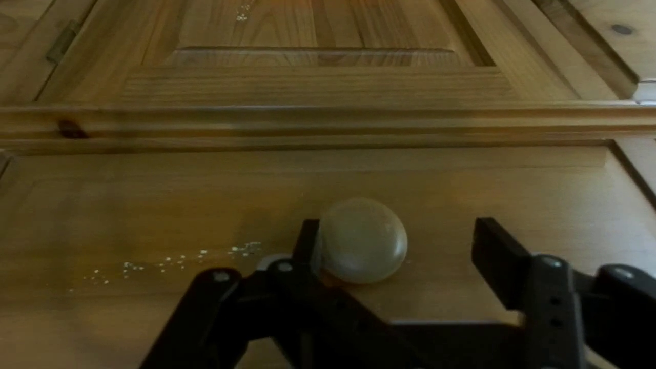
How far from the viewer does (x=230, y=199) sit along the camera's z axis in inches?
8.16

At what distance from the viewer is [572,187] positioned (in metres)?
0.225

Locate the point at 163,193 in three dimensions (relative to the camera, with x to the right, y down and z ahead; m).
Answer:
(-0.092, 0.003, 0.208)

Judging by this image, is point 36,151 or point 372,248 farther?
point 36,151

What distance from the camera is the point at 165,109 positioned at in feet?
0.749

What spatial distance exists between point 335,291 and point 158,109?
0.182 meters

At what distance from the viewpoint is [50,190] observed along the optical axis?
206 millimetres

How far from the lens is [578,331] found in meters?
0.084

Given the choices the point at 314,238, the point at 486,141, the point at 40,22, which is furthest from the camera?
the point at 40,22

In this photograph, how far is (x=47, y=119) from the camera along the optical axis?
22.5 centimetres

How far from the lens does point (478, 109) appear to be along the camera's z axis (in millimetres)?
245

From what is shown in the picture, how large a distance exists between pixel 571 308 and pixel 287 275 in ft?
0.247

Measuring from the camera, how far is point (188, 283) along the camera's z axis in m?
0.175

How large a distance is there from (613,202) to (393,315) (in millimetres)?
153

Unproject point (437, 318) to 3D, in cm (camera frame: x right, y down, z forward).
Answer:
(4.9, 5.9, 17.1)

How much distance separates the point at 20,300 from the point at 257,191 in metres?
0.116

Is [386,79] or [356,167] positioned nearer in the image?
[356,167]

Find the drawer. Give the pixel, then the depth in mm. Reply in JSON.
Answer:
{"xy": [246, 200], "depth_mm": 207}
